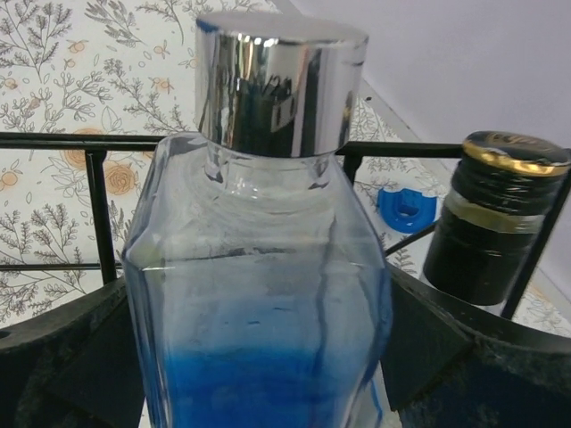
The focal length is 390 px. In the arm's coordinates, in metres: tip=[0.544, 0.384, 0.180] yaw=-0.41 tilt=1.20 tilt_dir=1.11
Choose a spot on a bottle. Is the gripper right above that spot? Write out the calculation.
Bottle: pixel (509, 174)
Going straight down, the gripper lands at: (265, 265)
Gap right in the image ≈ 0.063 m
Gap up in the image ≈ 0.016 m
Image right, in the arm's axes = (cos(yaw), sin(yaw)) = (cos(-0.41), sin(-0.41)) = (0.917, -0.399)
Image up, in the arm's axes = (-sin(yaw), cos(yaw)) = (0.399, 0.917)
Move = gap right × image right + gap up × image up = 0.063 × (0.917, -0.399) + 0.016 × (0.399, 0.917) = (0.064, -0.010) m
Target = tip + move = (0.544, 0.384) + (0.064, -0.010) = (0.608, 0.374) m
Length of the move = √(0.064² + (-0.010)²) = 0.065 m
Lined up (within 0.02 m)? 0.065 ≥ 0.02, so no
